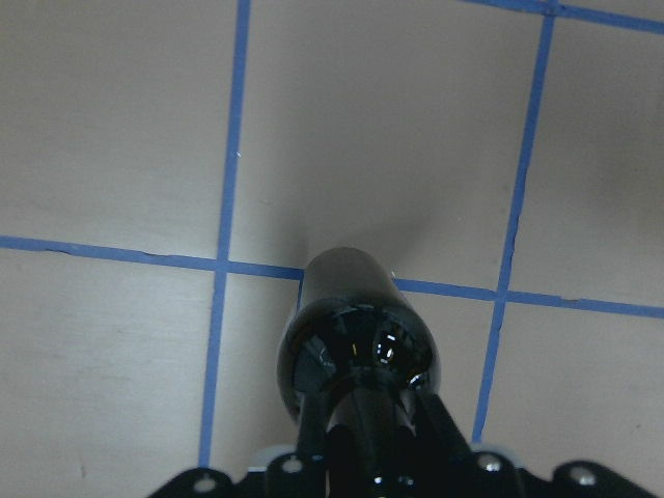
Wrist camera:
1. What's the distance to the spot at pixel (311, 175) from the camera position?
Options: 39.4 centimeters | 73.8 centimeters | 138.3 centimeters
39.4 centimeters
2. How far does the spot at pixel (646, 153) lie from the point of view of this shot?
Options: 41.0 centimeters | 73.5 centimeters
41.0 centimeters
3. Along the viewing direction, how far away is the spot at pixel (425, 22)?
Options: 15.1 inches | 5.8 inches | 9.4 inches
15.1 inches
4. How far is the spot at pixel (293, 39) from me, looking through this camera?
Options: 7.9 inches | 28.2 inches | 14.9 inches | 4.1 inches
14.9 inches
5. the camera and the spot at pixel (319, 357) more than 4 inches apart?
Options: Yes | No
Yes
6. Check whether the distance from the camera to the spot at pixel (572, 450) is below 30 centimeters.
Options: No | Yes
No
